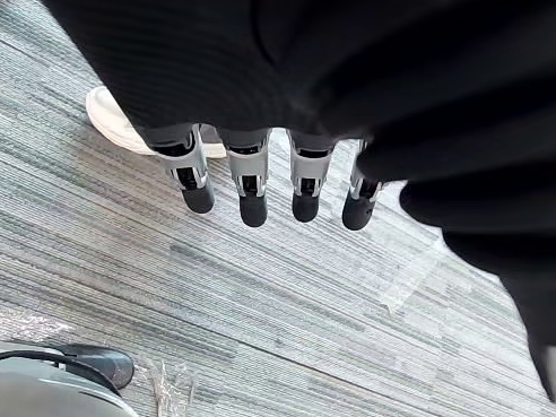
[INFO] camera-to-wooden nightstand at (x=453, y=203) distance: not in the image
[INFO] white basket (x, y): no white basket visible
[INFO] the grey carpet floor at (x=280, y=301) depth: 616 millimeters
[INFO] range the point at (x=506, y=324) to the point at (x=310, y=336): 560 millimeters
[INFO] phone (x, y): not in frame
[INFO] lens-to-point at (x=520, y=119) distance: 50 millimeters
